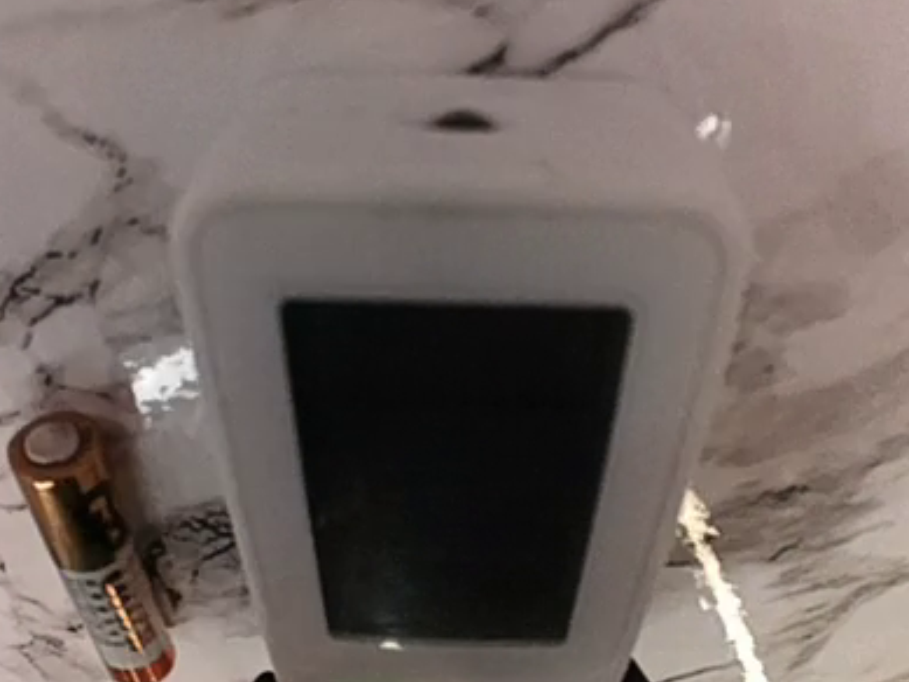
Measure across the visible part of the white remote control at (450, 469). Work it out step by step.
Real span ~ 3.4 cm
Edges: (232, 469), (692, 469)
Span in the image = 692 - 232 = 460 px
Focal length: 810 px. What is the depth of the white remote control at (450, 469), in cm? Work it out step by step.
Distance from the camera = focal length * real span / span in the image = 810 * 3.4 / 460 = 6.0 cm
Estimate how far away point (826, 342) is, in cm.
7.2
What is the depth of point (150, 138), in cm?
6.2
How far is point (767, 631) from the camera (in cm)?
10.1
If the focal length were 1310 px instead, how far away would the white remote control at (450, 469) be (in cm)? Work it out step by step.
Distance from the camera = focal length * real span / span in the image = 1310 * 3.4 / 460 = 9.7 cm
